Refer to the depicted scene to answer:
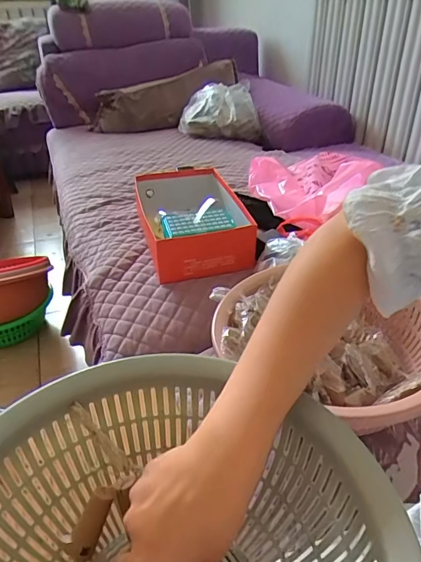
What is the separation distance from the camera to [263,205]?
101.5cm

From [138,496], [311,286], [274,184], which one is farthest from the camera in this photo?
[274,184]

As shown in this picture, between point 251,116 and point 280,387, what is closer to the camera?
point 280,387

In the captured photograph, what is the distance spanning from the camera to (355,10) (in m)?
1.335

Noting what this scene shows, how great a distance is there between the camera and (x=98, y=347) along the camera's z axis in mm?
771

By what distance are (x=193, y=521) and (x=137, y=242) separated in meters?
0.721

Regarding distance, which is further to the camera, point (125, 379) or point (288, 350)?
point (125, 379)

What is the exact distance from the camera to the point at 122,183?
1.227m

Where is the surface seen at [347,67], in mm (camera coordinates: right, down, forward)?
(462, -718, 1464)

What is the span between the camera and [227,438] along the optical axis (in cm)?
27.3

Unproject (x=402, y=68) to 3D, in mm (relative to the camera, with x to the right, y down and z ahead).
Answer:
(560, -621, 1269)

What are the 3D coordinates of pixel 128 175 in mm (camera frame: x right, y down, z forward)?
(-240, -310, 1273)

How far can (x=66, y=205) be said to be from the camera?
4.071 feet

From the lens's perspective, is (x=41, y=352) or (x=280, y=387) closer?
(x=280, y=387)

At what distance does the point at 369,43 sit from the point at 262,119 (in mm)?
390

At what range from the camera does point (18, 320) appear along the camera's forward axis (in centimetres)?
128.4

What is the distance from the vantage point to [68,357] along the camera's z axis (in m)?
1.312

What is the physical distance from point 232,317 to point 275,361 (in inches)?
11.10

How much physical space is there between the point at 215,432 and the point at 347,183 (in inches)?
27.67

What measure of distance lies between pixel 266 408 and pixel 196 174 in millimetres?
805

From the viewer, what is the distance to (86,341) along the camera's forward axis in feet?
2.773

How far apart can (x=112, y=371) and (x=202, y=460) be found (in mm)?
116

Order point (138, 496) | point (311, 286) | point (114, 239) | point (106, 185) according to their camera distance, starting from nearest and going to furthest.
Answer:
point (138, 496)
point (311, 286)
point (114, 239)
point (106, 185)
